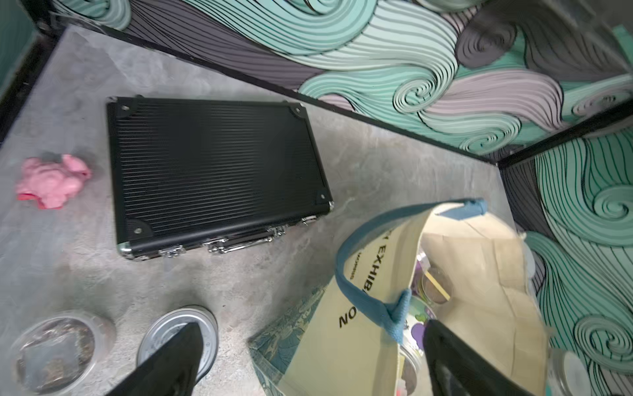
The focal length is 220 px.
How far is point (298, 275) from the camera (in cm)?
38.1
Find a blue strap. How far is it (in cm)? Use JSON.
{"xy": [387, 315], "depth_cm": 16.9}
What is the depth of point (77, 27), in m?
0.368
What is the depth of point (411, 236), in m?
0.211
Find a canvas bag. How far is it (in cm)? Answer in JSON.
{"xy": [328, 348], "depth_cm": 22.7}
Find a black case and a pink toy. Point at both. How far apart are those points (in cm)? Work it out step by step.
Black case: pixel (218, 176), depth ≈ 31.7 cm
Pink toy: pixel (51, 182), depth ≈ 26.0 cm
Offset across the image ≈ 17.3 cm
Depth offset = 31.7 - 26.0 = 5.7 cm
Distance = √(offset across the image² + depth offset²) = √(17.3² + 5.7²) = 18.2 cm
